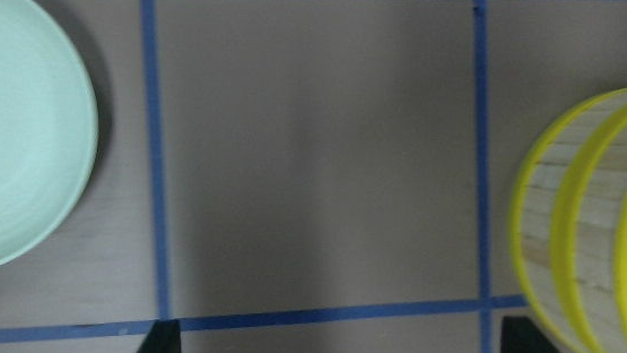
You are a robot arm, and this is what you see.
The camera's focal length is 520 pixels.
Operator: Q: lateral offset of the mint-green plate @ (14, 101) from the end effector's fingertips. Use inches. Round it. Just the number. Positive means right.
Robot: -8
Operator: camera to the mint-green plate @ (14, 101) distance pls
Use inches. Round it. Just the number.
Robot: 14
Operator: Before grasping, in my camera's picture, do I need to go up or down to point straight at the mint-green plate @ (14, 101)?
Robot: up
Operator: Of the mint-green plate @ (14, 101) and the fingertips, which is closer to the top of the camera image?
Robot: the mint-green plate @ (14, 101)
